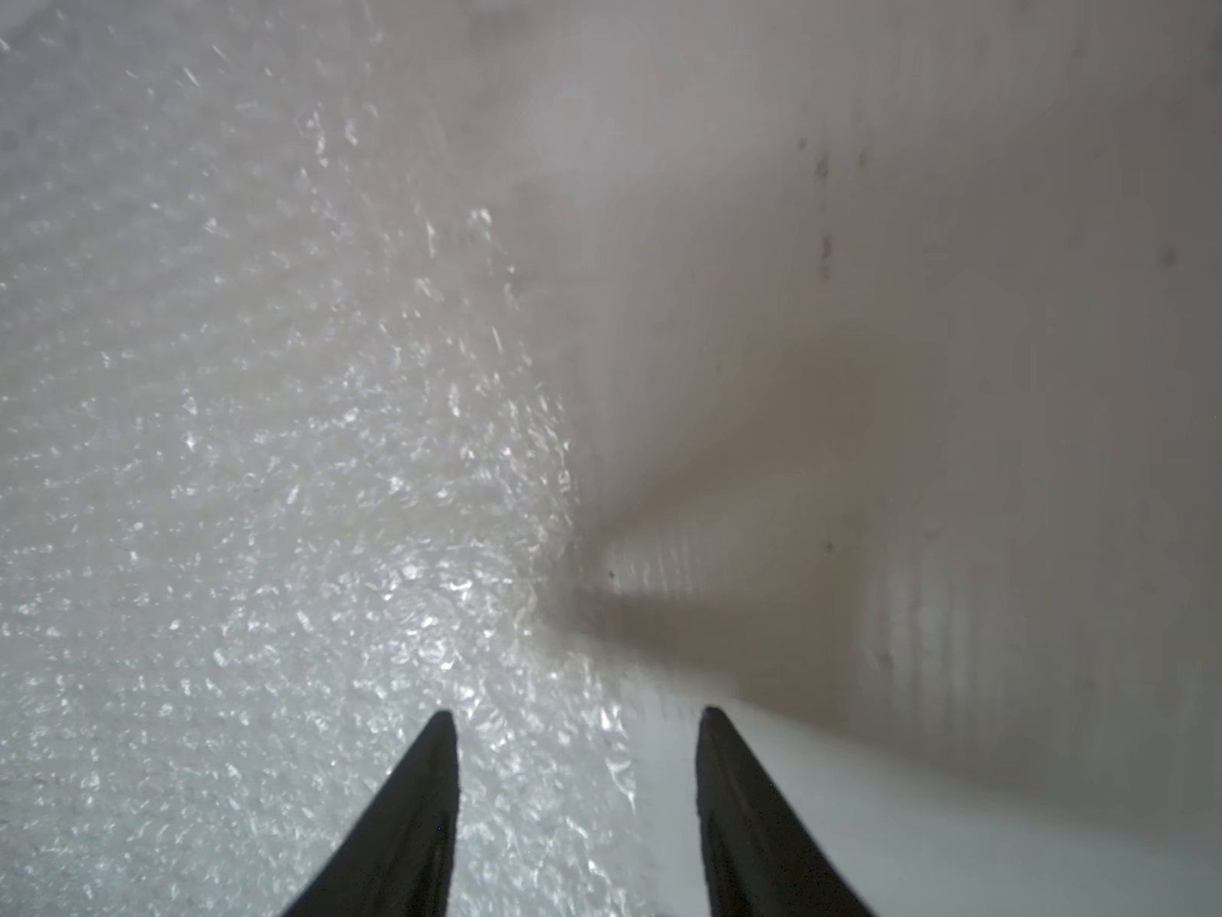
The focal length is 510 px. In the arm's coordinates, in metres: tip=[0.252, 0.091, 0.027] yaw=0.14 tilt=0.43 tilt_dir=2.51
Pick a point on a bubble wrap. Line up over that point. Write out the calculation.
Bubble wrap: at (197, 501)
Spot straight below the gripper: (601, 668)
Gap right in the picture ≈ -0.115 m
Gap up in the picture ≈ 0.028 m
Picture right, in the arm's axes = (cos(yaw), sin(yaw)) = (cos(0.14), sin(0.14)) = (0.990, 0.140)
Picture up, in the arm's axes = (-sin(yaw), cos(yaw)) = (-0.140, 0.990)
Move = gap right · picture right + gap up · picture up = -0.115 · (0.990, 0.140) + 0.028 · (-0.140, 0.990) = (-0.118, 0.012) m
Goal = tip + move = (0.252, 0.091) + (-0.118, 0.012) = (0.134, 0.103) m
Length of the move = √((-0.118)² + 0.012²) = 0.119 m
Already lined up (within 0.02 m)? 0.119 ≥ 0.02, so no
